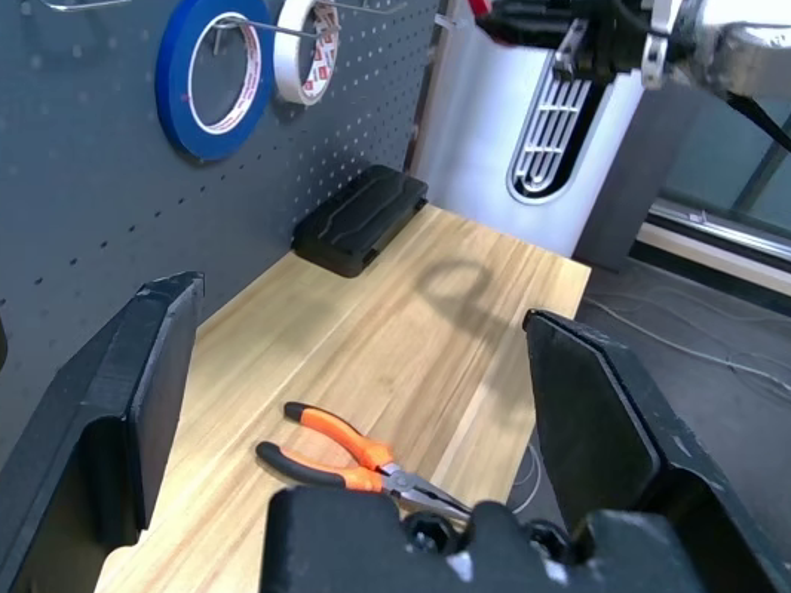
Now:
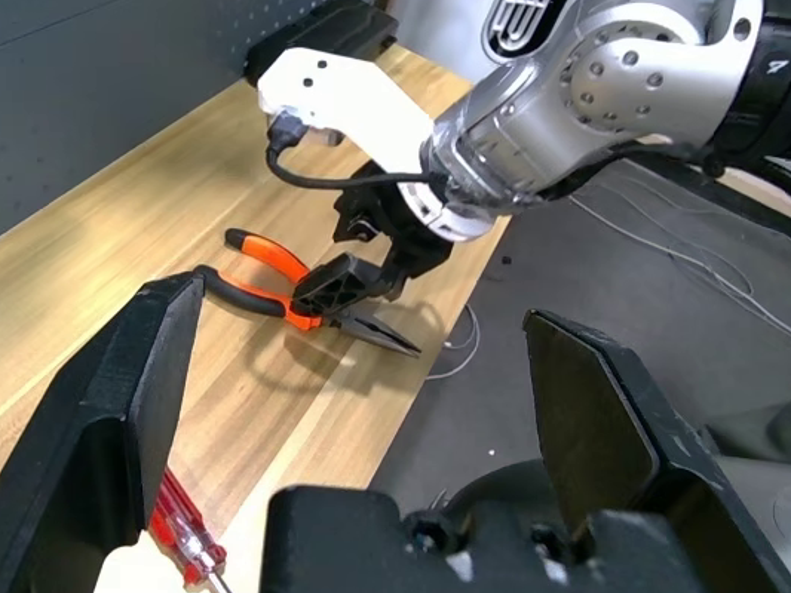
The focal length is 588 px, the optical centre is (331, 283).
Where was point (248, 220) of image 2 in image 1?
[304, 392]
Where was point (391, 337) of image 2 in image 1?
[449, 504]
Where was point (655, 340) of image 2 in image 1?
[732, 462]
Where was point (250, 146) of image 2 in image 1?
[300, 317]
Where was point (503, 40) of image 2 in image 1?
[528, 183]
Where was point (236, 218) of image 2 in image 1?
[293, 391]
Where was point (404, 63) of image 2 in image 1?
[437, 220]
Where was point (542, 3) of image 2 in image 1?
[559, 149]
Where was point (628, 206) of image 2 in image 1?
[677, 320]
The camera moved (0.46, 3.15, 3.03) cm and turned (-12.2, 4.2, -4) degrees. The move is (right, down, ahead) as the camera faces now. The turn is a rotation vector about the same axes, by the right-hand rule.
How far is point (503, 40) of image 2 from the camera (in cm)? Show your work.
Same point in image 1: (528, 183)
Lens distortion: small
Without the rotation = (528, 183) rotated by (12.2, -4.2, 4) degrees = (502, 65)
Parallax in y = 65 − 40 = 25 px
Pixels from centre = 65 − 283 = -218 px
Depth = (focal length × move down − pixels from centre × move ahead) / parallax = (588 × 3.15 − (-218) × 3.03) / 25 = (1852.2 − (-660.54)) / 25 = 2512.74 / 25 = 100.5 cm
